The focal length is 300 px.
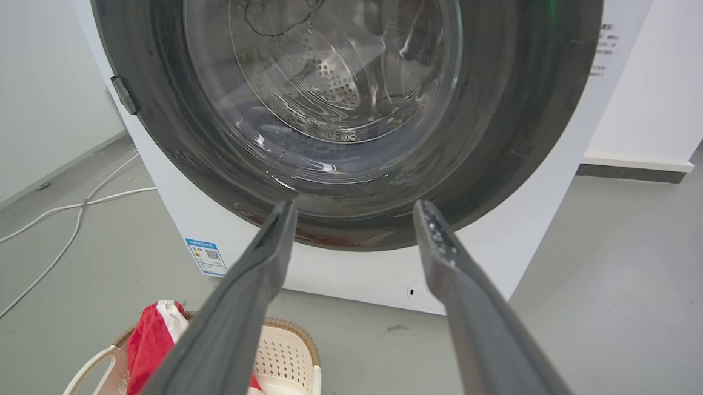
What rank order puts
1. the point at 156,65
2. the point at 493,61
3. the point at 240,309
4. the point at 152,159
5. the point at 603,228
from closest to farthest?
the point at 240,309 < the point at 493,61 < the point at 156,65 < the point at 152,159 < the point at 603,228

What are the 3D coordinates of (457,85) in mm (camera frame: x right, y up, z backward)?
(103, 110, -289)

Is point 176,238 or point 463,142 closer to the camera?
point 463,142

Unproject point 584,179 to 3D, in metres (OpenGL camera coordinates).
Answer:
(0.728, 0.058, -0.919)

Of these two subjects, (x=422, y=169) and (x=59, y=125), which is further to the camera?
(x=59, y=125)

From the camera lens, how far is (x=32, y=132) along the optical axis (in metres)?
0.879

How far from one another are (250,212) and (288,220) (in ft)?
1.199

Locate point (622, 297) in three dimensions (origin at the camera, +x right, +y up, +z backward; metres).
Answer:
(0.565, -0.210, -0.605)

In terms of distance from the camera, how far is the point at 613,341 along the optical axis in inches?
21.12

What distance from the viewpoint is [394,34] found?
1.051 ft

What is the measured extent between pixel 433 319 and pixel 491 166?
40.0 centimetres

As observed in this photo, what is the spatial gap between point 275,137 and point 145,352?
33.8cm

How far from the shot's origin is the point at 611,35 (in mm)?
243

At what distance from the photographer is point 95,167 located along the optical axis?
44.32 inches

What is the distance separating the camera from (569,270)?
664mm

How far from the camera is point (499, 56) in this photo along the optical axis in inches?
9.86

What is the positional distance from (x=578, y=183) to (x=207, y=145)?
3.360ft

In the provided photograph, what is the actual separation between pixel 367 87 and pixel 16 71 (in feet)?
3.646

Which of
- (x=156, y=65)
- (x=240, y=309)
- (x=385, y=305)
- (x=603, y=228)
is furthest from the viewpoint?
(x=603, y=228)

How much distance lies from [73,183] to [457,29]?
1358 millimetres

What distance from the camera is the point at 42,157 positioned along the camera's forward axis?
92.2 cm

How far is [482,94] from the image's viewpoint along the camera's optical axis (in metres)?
0.275
